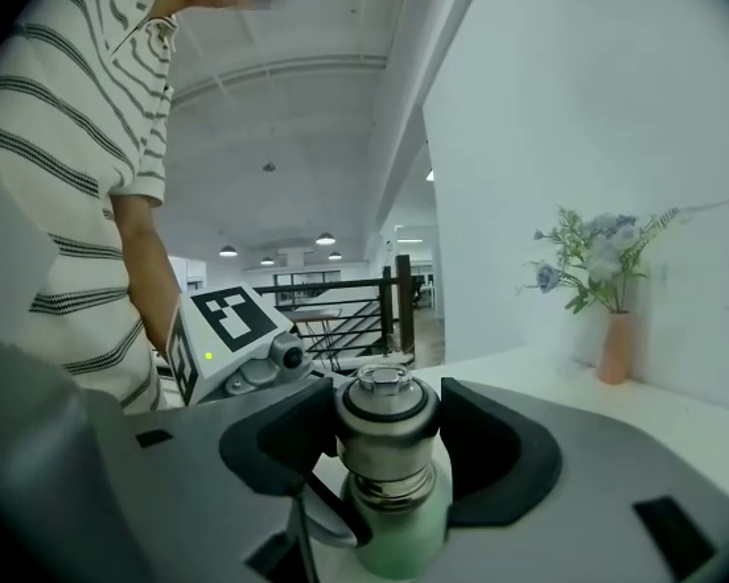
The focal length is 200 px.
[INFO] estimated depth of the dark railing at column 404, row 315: 2.259 m
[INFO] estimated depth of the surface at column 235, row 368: 0.113 m
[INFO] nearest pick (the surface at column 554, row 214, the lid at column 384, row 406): The lid at column 384, row 406
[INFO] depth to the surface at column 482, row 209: 0.615 m
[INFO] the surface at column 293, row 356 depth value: 0.143 m
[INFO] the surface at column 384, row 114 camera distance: 1.784 m
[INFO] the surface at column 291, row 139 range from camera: 2.662 m
